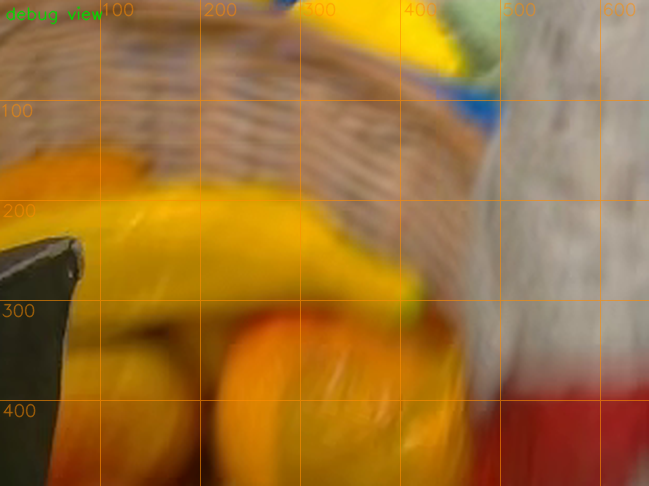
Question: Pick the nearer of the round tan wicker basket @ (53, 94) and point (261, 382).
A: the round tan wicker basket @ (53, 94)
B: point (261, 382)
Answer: B

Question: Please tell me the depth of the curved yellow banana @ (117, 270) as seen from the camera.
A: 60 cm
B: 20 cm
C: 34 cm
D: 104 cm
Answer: B

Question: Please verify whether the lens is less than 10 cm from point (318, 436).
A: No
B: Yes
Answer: A

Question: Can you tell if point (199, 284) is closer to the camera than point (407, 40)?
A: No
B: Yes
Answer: B

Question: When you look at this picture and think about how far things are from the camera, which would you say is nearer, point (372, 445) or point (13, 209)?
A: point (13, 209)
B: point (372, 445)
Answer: B

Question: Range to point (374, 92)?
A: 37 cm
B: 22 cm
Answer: B

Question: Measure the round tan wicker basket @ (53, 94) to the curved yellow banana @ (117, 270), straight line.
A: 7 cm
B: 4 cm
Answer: A

